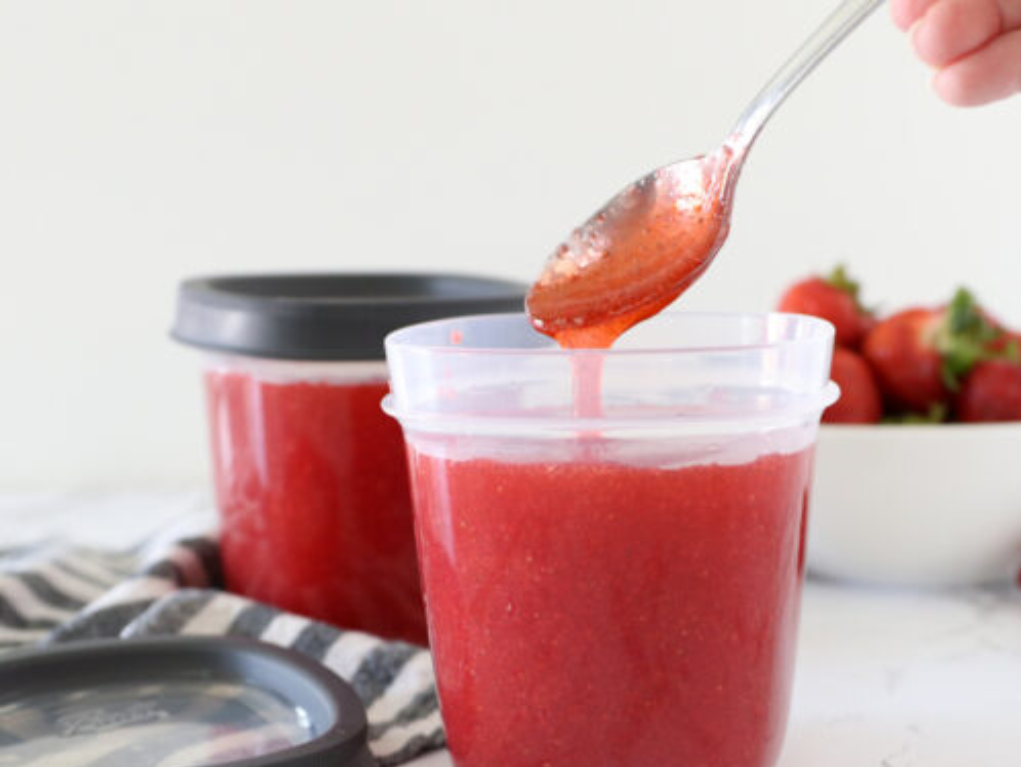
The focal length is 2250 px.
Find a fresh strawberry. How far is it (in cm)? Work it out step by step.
Position in the image: (927, 351)
Opposite edges: (880, 382), (985, 314)
Apparent size = sqrt((985 - 880)**2 + (382 - 314)**2) = 125 px
Actual size ~ 3.7 cm
Distance from the camera = focal length * actual size / apparent size = 2250 * 3.7 / 125 = 66.6 cm
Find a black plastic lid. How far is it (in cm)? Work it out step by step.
Position in the image: (327, 310)
Opposite edges: (175, 323), (523, 298)
Apparent size = sqrt((523 - 175)**2 + (323 - 298)**2) = 349 px
Actual size ~ 9.1 cm
Distance from the camera = focal length * actual size / apparent size = 2250 * 9.1 / 349 = 58.7 cm
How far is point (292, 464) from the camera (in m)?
0.593
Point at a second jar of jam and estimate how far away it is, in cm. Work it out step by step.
Position in the image: (316, 435)
Opposite edges: (312, 275), (324, 620)
Apparent size = sqrt((324 - 312)**2 + (620 - 275)**2) = 345 px
Actual size ~ 9.1 cm
Distance from the camera = focal length * actual size / apparent size = 2250 * 9.1 / 345 = 59.3 cm
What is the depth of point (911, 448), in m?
0.642
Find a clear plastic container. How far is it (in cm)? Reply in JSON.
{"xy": [611, 552], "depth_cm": 47.3}
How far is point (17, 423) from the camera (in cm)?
83.4
